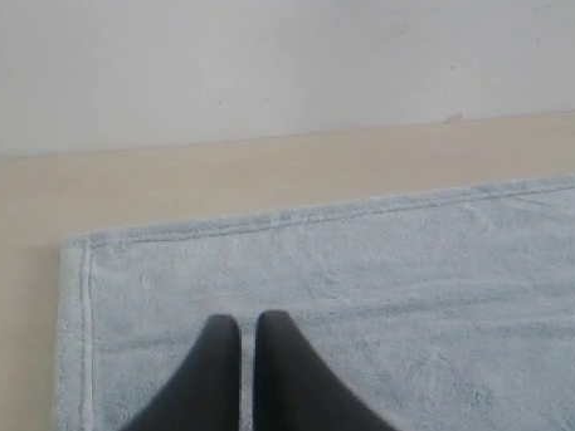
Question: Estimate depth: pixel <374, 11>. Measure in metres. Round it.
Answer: 0.64 metres

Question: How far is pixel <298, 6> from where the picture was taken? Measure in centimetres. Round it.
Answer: 62 centimetres

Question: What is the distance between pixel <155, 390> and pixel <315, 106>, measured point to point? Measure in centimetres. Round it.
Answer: 40 centimetres

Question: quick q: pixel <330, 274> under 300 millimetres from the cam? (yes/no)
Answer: No

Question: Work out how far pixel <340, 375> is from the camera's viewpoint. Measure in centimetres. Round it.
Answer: 38 centimetres

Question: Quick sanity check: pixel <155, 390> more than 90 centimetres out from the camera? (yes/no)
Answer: No

